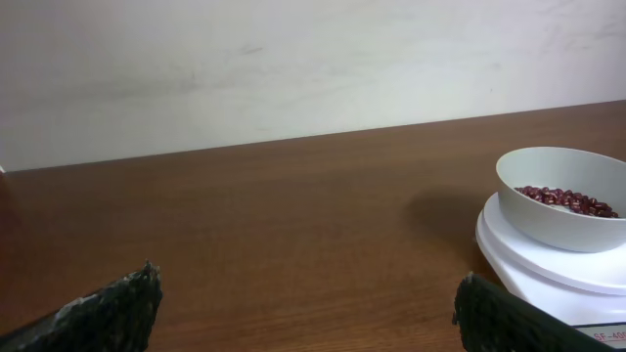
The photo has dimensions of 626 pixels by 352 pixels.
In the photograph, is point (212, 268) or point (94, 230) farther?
point (94, 230)

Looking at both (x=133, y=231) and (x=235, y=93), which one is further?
(x=235, y=93)

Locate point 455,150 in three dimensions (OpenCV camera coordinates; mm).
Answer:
(237, -44, 529)

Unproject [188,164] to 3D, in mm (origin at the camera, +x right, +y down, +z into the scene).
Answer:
(-224, -21, 568)

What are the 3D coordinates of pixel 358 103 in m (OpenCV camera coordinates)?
(0.086, -0.140, 0.609)

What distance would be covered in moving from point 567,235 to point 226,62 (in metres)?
0.526

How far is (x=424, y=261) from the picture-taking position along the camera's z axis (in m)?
0.323

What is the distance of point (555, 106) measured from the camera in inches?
25.50

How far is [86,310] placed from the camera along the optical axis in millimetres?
68

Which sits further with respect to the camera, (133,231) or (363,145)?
(363,145)

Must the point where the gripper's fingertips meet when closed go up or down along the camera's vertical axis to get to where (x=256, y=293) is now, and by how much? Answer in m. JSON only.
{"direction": "down", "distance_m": 0.080}

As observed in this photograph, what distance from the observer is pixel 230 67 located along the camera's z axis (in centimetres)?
55.7

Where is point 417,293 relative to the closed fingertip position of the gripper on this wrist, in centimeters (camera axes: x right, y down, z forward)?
(9.6, 7.4, 19.5)

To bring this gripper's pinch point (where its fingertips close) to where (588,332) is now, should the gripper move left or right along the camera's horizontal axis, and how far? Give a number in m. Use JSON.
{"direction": "right", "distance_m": 0.197}

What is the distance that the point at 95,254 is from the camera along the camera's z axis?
377 millimetres

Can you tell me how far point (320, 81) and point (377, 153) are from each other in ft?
0.555

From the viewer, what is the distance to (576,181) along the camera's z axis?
1.048 feet

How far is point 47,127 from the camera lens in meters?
0.576

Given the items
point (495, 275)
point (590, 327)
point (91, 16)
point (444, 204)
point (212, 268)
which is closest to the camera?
point (590, 327)

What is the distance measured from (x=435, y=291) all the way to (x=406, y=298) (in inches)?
1.13

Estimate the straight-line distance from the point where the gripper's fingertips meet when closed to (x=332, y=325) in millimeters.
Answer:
200

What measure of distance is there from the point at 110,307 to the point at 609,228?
31.5cm

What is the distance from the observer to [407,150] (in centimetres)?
54.5

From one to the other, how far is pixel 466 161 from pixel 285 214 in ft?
0.961

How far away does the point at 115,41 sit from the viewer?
0.520m

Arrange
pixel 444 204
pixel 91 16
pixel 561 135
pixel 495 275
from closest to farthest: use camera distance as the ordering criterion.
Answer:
pixel 495 275
pixel 444 204
pixel 91 16
pixel 561 135

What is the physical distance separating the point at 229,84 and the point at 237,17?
0.112 m
